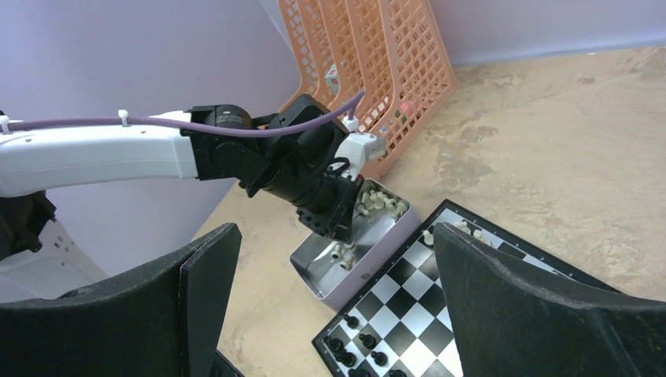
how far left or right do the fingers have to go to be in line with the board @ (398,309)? 3.1 inches right
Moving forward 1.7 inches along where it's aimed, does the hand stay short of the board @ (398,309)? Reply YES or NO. YES
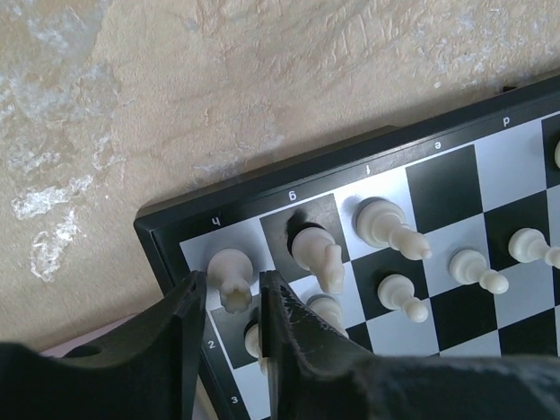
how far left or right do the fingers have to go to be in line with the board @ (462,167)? 3.7 inches right
